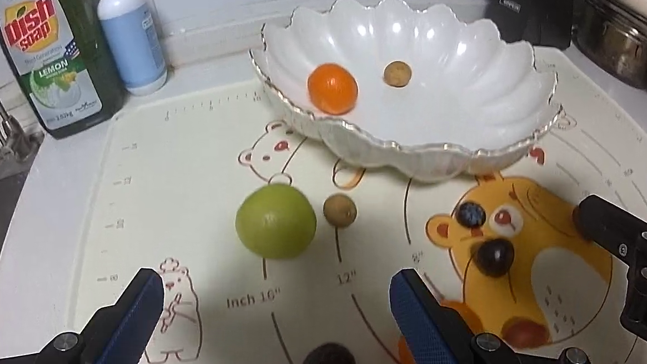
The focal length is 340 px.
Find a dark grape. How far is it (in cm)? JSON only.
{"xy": [493, 256], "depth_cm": 17.6}
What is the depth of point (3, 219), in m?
0.291
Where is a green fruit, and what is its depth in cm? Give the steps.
Position in the image: (275, 223)
Edge pixels: (248, 195), (304, 250)
Apparent size = √((304 - 248)² + (250 - 195)²) = 78 px
Physical size ≈ 4.7 cm
Depth = focal length × physical size / apparent size = 340 × 4.7 / 78 = 20.5 cm
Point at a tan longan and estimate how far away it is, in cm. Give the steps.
Position in the image: (340, 209)
Edge pixels: (330, 196), (349, 225)
Apparent size = √((349 - 330)² + (225 - 196)²) = 35 px
Physical size ≈ 2.3 cm
Depth = focal length × physical size / apparent size = 340 × 2.3 / 35 = 22.3 cm
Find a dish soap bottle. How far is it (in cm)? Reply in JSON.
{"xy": [50, 38], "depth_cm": 27.0}
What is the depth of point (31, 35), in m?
0.257
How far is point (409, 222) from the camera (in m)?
0.227
